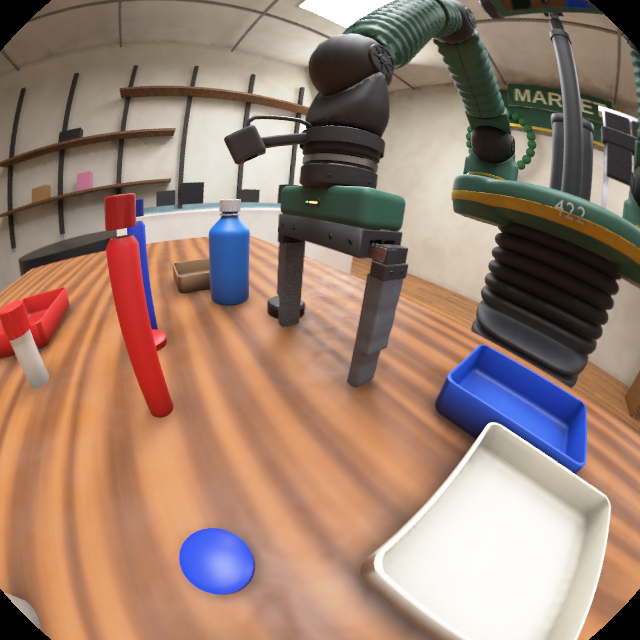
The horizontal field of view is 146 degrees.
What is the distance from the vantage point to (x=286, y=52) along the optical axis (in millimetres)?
2150

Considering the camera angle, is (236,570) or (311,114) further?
(311,114)

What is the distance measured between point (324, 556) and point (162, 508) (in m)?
0.089

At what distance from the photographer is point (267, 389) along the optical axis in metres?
0.195

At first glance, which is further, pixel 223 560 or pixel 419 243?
pixel 419 243

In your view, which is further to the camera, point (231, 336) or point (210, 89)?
point (210, 89)

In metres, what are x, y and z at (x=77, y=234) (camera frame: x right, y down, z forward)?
(-3.074, -1.084, 1.998)

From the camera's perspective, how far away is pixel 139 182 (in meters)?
2.080

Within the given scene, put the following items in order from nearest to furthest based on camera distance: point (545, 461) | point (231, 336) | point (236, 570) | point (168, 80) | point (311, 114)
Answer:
point (236, 570) < point (545, 461) < point (311, 114) < point (231, 336) < point (168, 80)

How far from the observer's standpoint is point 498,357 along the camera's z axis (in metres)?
0.214

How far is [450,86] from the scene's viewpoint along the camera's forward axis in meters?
2.308

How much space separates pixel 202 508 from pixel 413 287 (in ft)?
11.469

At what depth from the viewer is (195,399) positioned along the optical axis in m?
0.172

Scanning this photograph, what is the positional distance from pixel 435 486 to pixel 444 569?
57 mm

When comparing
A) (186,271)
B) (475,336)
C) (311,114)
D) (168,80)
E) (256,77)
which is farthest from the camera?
(256,77)

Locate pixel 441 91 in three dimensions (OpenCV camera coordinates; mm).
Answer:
(1913, -3597, 2461)

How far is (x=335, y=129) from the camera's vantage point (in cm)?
14.0

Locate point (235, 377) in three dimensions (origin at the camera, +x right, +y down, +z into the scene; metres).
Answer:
(-0.072, 0.049, 0.203)

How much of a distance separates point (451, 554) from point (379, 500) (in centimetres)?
5.5

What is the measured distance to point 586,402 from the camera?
181 millimetres

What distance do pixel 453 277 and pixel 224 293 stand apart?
3.750m

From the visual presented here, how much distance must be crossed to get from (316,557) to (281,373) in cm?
15.2

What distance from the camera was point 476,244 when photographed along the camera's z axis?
9.640ft
